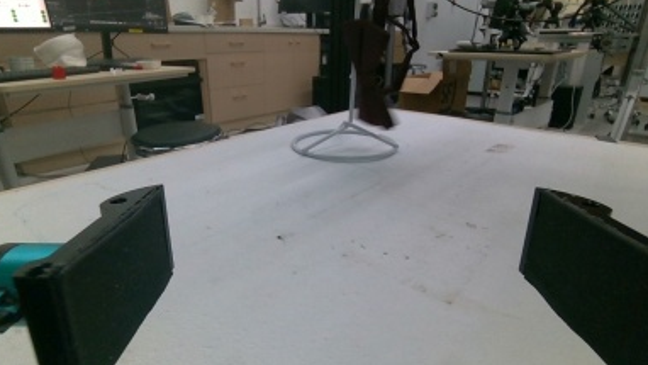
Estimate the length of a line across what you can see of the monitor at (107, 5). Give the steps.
Real size ≈ 51.9 cm
Edge pixels: (48, 5), (165, 5)
Size in the image = 165 − 48 = 117 px
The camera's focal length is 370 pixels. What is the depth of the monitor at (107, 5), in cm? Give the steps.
Depth = focal length × real size / size in the image = 370 × 51.9 / 117 = 164.1 cm
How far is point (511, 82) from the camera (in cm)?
194.4
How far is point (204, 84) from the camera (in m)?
2.782
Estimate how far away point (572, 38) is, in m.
1.641
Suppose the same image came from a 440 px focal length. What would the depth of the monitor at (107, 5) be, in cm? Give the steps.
Depth = focal length × real size / size in the image = 440 × 51.9 / 117 = 195.2 cm
